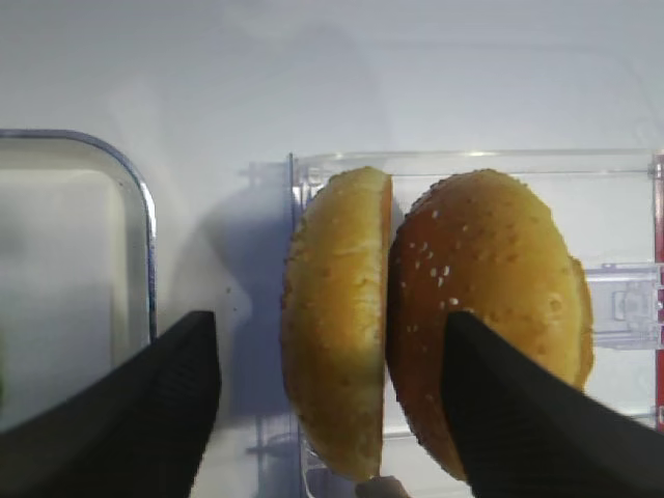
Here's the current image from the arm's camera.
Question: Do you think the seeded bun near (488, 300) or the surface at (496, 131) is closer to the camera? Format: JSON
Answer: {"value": "seeded bun near (488, 300)"}

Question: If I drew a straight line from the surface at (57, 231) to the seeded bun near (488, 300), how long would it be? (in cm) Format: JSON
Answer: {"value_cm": 16.3}

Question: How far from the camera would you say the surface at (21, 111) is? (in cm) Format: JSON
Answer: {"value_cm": 19.8}

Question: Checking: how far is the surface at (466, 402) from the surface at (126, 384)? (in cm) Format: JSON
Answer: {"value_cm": 6.5}

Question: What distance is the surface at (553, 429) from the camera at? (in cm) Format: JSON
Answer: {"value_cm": 7.0}

